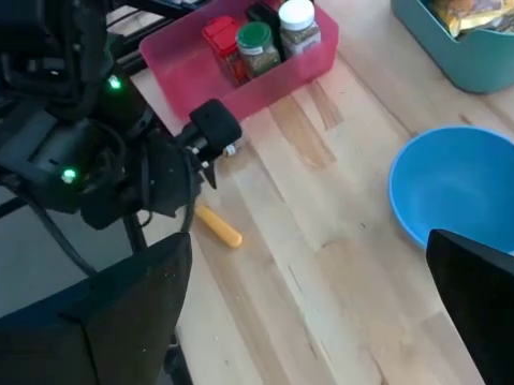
If the blue bowl at <469, 189> were shoved to the right across the picture, would it head toward the edge or the middle?
the edge

Measuring the gap starting at the gripper and ending at the yellow handle, which direction would the ruler point, from the camera's view, left or right?
left

If the image were mistakenly rotated 180 degrees, which side of centre would the blue bowl at <469, 189> land on, right or left?
left

If this image were spun half a turn, would the gripper appear left of the yellow handle?
yes

Reading the picture downward from its upper edge, which comes last, the yellow handle or the spice jar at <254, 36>?
the yellow handle

